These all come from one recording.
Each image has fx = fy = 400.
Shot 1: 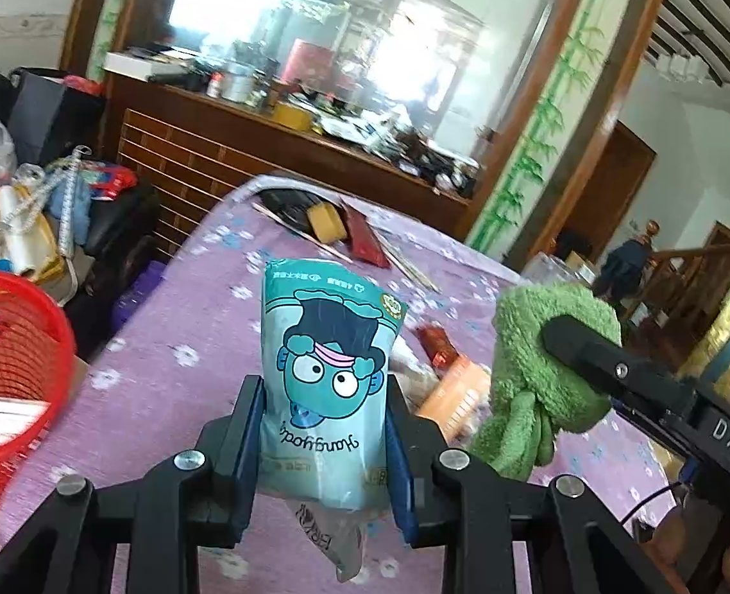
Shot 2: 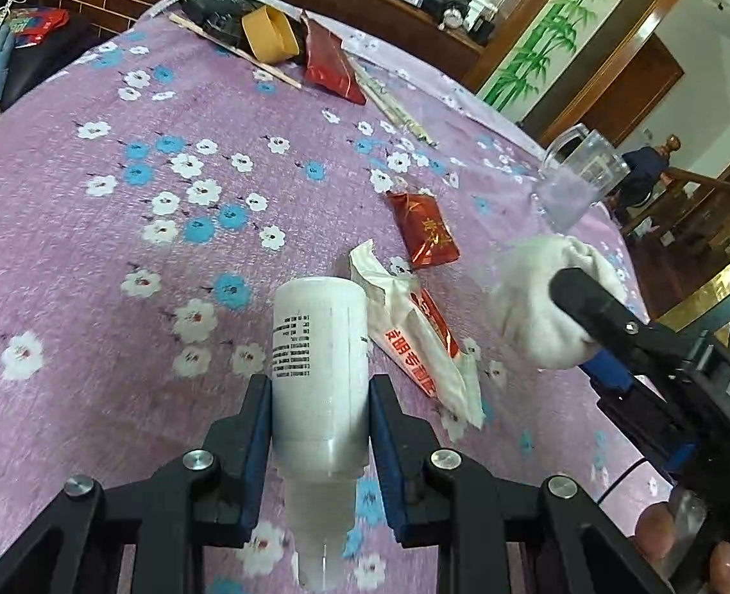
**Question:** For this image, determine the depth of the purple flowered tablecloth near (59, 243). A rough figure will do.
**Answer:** 17 cm

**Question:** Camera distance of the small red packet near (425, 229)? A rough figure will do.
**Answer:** 30 cm

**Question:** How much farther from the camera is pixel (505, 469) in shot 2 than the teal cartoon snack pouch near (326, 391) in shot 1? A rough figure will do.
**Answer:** 15 cm

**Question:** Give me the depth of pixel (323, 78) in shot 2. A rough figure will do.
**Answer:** 39 cm

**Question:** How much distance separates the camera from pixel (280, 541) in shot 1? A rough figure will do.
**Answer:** 25 cm

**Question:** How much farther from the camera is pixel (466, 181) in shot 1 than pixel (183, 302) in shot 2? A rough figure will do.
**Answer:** 88 cm

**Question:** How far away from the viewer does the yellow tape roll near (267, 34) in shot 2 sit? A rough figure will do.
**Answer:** 34 cm

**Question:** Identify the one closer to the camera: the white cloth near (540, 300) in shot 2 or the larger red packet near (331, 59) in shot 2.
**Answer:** The white cloth

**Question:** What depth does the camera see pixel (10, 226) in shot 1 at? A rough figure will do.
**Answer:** 58 cm

